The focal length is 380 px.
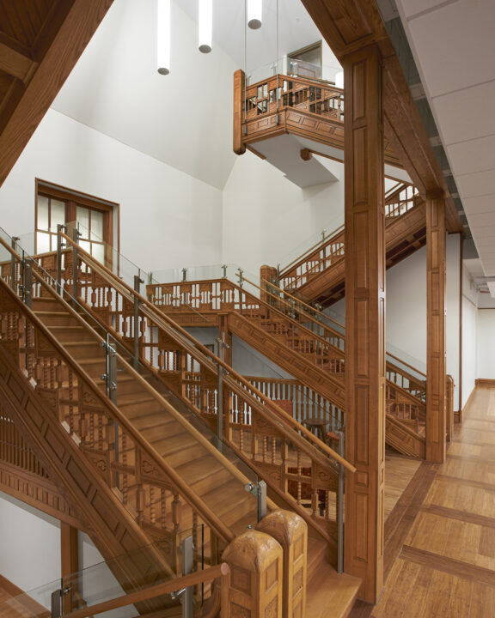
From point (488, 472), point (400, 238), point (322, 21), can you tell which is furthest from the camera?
point (400, 238)

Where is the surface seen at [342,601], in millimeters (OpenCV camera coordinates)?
(656, 2022, 2627)

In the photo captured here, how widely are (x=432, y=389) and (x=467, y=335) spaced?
486 cm

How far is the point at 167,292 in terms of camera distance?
5.96 m

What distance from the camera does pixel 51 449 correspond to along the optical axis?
340 cm

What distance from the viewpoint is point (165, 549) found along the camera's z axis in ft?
6.06

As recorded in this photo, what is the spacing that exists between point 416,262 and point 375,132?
20.8 ft

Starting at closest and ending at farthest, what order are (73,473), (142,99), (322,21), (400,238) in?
(322,21)
(73,473)
(400,238)
(142,99)

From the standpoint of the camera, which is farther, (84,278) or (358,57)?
(84,278)

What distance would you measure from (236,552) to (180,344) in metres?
2.76

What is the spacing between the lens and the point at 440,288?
569cm

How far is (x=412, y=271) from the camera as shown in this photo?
8656 mm

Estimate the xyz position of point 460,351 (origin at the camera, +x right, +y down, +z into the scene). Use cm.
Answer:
(430, 86, 768)

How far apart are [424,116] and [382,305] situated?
1965 mm

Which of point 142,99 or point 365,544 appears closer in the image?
point 365,544

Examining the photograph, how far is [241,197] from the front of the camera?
39.0 ft

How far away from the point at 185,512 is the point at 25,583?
136 inches

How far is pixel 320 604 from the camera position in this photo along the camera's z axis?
2.61 meters

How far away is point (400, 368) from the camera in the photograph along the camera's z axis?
23.9 feet

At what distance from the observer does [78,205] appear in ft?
27.5

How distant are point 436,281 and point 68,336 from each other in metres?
5.18

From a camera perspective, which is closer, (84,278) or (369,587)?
(369,587)

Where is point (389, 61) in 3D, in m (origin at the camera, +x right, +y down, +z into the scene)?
(1.11, -1.93, 2.96)
